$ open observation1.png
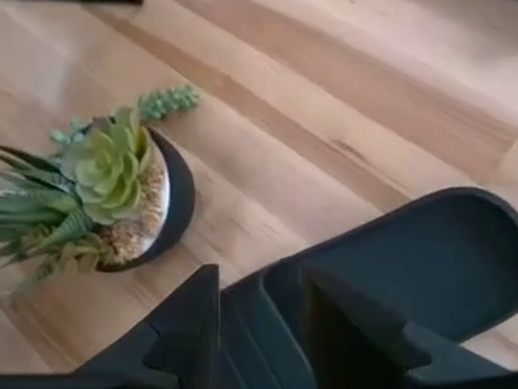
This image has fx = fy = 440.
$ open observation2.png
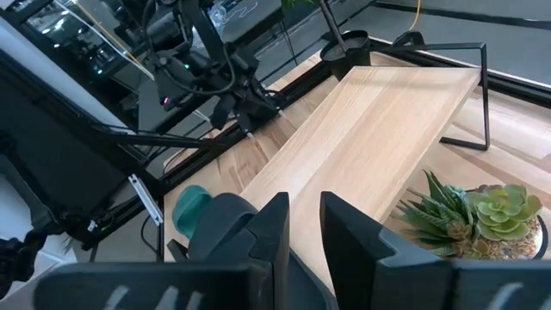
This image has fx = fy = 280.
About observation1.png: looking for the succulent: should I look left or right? Left
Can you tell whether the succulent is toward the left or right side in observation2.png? Right
